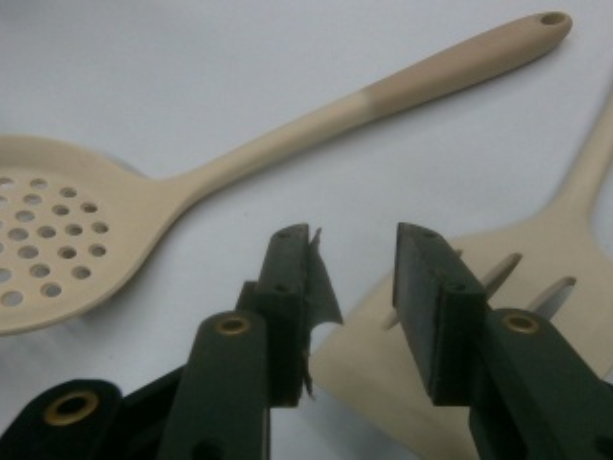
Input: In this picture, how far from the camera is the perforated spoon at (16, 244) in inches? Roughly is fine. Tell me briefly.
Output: The depth of the perforated spoon at (16, 244) is 7 in.
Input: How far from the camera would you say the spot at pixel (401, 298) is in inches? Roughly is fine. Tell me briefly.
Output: The range from the camera to the spot at pixel (401, 298) is 4 in.
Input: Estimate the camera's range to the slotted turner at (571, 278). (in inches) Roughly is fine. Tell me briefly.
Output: The slotted turner at (571, 278) has a depth from the camera of 5 in.
